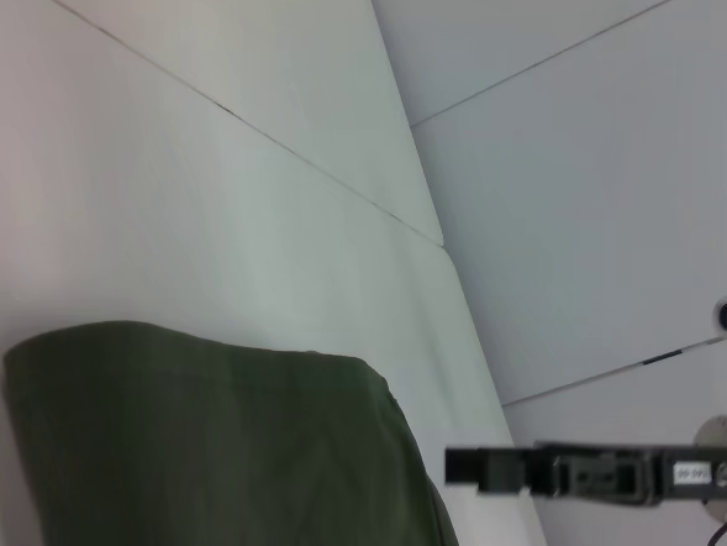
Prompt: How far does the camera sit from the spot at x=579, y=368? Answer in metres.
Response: 0.85m or so.

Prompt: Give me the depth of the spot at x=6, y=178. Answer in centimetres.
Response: Around 30cm.

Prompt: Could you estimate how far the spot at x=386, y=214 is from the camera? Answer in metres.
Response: Its depth is about 0.74m.

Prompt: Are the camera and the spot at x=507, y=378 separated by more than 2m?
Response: No.

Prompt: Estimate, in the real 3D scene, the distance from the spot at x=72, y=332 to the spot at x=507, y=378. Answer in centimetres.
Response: Roughly 68cm in a straight line.

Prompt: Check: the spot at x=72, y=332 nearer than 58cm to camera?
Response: Yes.

